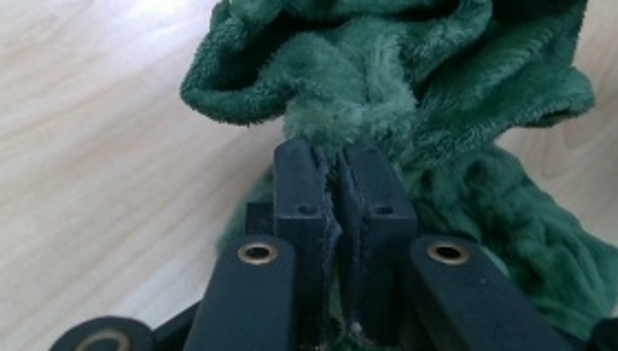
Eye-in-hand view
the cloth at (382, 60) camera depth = 14.8 centimetres
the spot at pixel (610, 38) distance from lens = 32.8 centimetres
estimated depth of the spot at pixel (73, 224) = 21.6 centimetres
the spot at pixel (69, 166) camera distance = 23.1 centimetres
